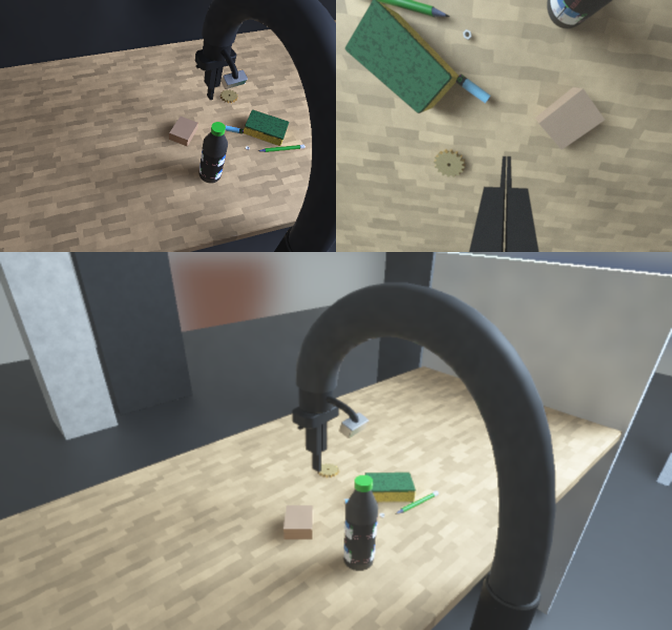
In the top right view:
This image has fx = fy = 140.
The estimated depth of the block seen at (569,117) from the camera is 7.4 in.
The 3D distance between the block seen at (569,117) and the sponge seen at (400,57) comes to 8.7 in.
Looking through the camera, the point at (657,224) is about 11.3 in away.
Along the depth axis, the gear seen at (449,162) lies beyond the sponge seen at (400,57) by 3.1 in.
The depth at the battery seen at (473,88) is 7.5 in.
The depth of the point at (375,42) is 6.2 in.
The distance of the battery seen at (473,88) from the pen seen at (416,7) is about 4.4 in.
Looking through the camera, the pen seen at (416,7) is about 6.5 in away.
